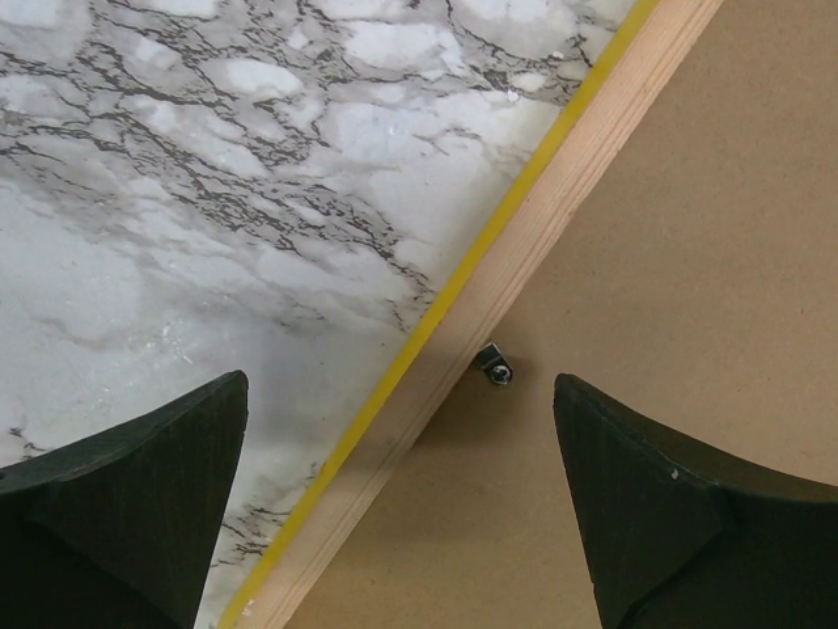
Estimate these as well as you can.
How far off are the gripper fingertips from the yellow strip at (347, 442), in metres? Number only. 0.035
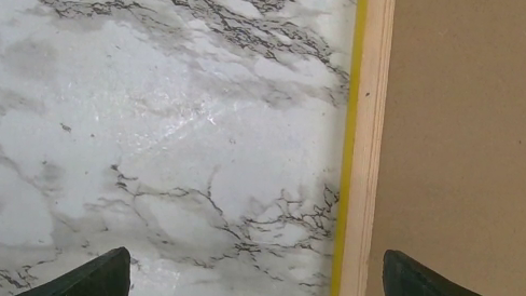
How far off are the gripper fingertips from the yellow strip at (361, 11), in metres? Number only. 0.154
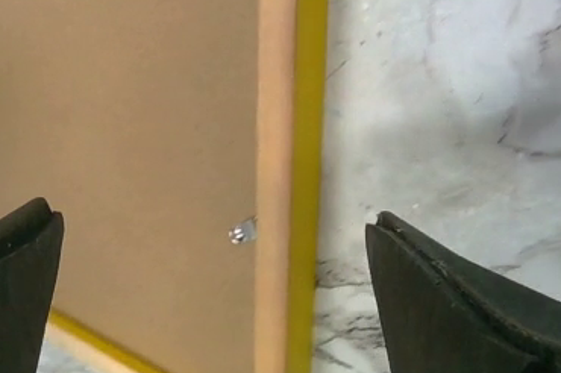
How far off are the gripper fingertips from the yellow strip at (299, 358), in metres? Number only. 0.115
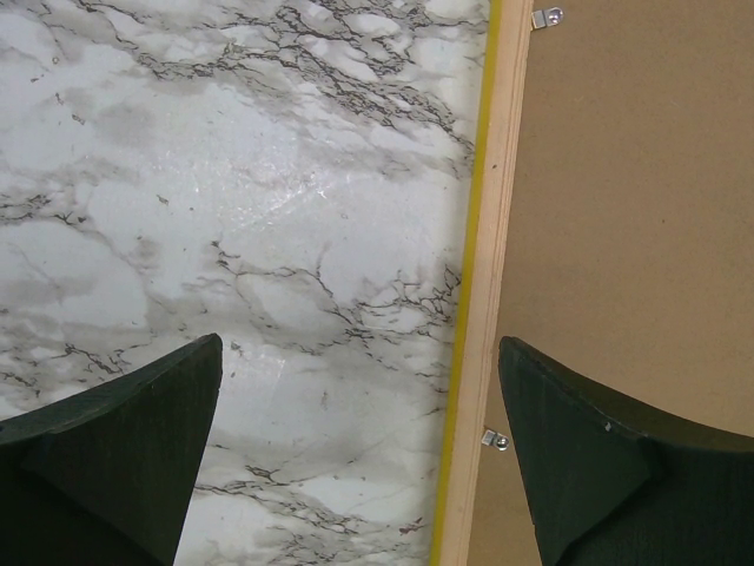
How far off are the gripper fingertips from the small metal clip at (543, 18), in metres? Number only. 0.185
